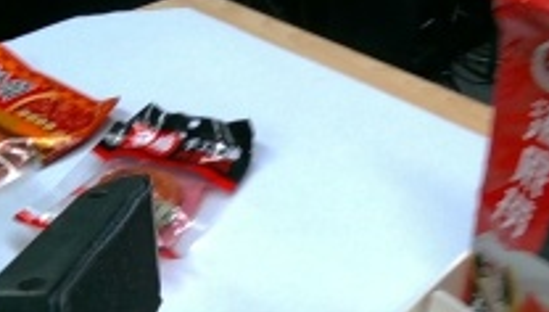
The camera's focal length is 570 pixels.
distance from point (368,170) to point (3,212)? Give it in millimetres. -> 260
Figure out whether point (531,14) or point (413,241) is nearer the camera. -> point (531,14)
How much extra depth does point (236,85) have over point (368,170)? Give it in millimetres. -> 109
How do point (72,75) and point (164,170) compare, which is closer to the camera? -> point (164,170)
